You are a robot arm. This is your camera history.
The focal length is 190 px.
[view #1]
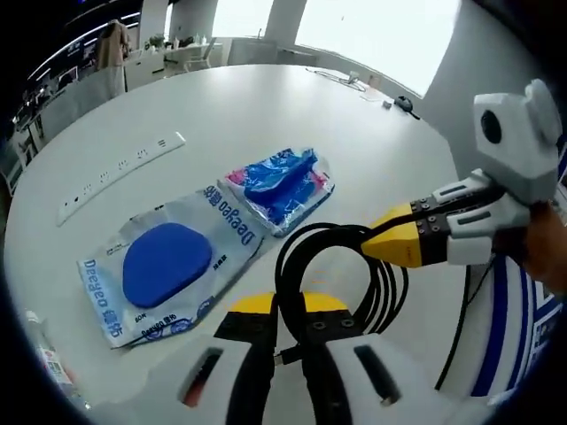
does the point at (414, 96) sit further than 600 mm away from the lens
Yep
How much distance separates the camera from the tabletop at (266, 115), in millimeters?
About 389 mm
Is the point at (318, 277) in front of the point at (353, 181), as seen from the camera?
Yep
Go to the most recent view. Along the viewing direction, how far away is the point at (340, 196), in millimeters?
About 277 mm
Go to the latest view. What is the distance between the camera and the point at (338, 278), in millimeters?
About 196 mm
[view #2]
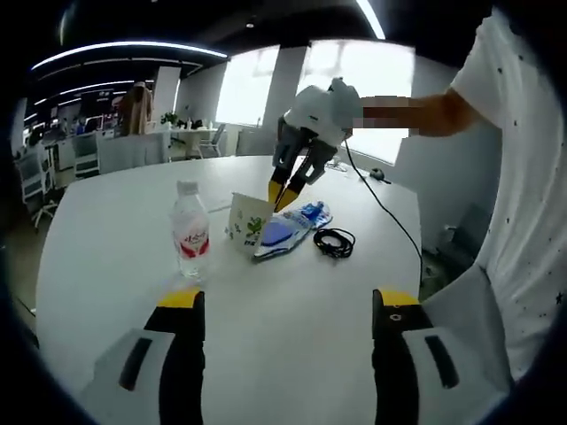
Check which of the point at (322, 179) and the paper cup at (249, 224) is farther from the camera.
The point at (322, 179)
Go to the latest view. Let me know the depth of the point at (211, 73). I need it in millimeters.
About 3770 mm
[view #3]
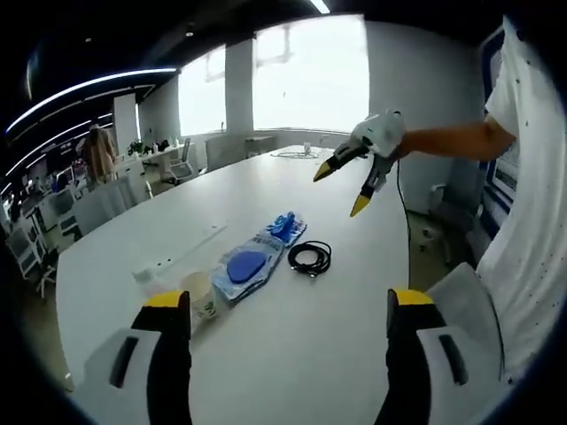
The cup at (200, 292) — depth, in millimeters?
About 280 mm
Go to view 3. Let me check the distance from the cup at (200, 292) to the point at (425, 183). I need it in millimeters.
About 2525 mm
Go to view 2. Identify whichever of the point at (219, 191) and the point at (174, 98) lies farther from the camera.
The point at (174, 98)
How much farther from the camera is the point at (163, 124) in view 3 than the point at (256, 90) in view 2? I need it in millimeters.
751 mm
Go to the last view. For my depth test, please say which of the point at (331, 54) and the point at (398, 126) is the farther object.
The point at (331, 54)
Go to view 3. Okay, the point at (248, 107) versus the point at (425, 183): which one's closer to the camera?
The point at (425, 183)
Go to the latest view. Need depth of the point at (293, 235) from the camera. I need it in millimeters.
About 547 mm
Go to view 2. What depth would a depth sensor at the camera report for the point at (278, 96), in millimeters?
About 2826 mm
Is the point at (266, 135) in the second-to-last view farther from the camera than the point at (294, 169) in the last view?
Yep
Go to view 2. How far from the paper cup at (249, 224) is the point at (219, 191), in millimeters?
About 428 mm
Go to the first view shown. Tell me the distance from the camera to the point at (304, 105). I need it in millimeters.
About 482 mm
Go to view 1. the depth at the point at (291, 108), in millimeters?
About 446 mm
